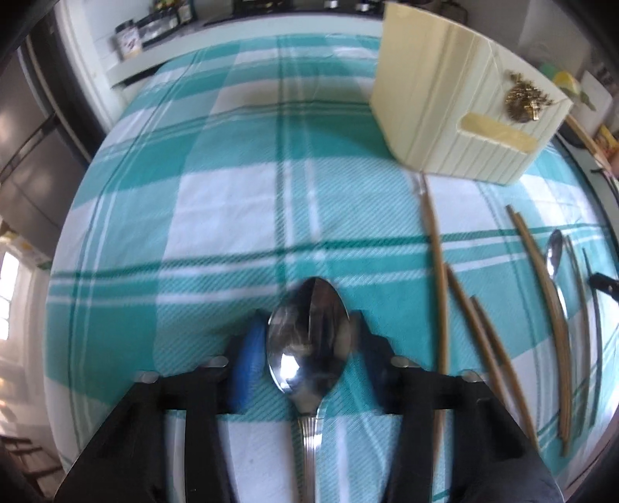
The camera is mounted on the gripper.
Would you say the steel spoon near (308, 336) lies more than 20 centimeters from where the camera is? no
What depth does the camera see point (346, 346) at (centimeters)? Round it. 11 centimeters
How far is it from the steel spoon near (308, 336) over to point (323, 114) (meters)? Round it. 0.20 meters
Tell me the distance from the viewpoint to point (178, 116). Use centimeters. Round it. 22 centimeters
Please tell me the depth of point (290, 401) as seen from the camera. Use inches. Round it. 4 inches
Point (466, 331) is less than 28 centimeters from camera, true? yes
